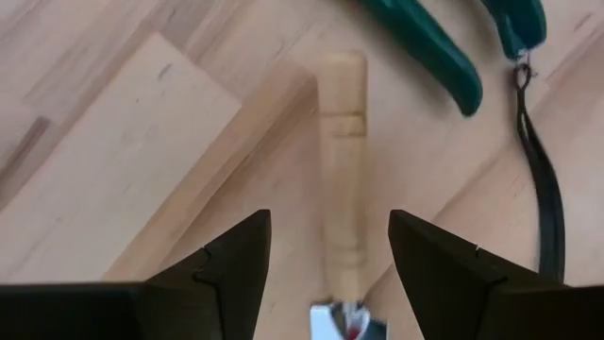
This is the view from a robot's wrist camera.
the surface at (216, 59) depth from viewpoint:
11.4 centimeters
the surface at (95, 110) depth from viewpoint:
11.2 centimeters
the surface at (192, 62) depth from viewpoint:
11.3 centimeters
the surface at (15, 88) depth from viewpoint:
10.8 centimeters
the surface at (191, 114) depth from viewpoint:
11.6 centimeters
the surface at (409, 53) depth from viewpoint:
12.1 centimeters
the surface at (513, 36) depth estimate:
11.1 centimeters
